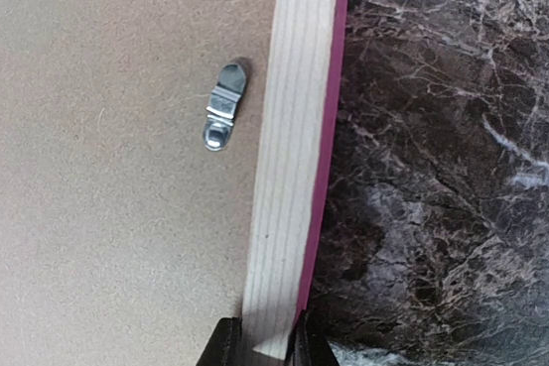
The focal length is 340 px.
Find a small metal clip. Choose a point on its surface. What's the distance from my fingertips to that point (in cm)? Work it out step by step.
Where the fingertips would meet: pixel (267, 331), depth ≈ 9.4 cm
Small metal clip: pixel (227, 93), depth ≈ 9.3 cm
Forward = object depth − fingertip depth = 9.3 − 9.4 = -0.1 cm
Right of the fingertips ≈ -1.1 cm
Down from the fingertips ≈ -7.0 cm
Total distance = √(forward² + right² + down²) = √((-0.1)² + (-1.1)² + (-7.0)²) = 7.1 cm
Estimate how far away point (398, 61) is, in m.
0.084
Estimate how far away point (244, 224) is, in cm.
9.6
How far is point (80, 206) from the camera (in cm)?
11.4
